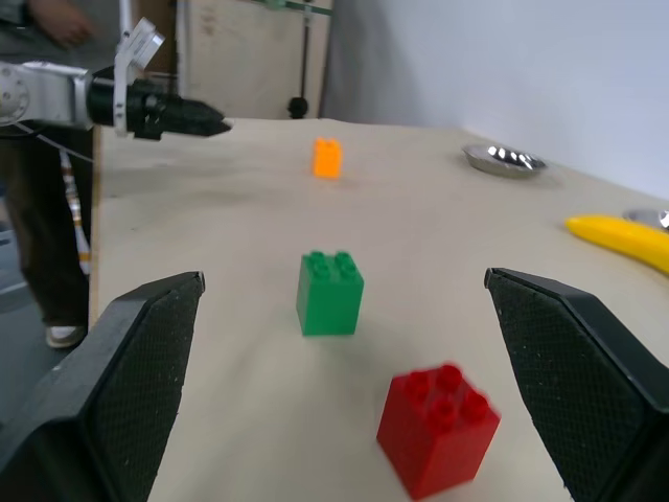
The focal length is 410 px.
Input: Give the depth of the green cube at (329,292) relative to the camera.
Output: About 0.235 metres
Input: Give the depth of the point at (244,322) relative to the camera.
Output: About 0.249 metres
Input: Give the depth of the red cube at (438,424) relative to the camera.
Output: About 0.150 metres
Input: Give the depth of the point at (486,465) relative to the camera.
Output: About 0.179 metres
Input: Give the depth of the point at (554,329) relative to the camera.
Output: About 0.076 metres
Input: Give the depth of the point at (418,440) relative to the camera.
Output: About 0.156 metres
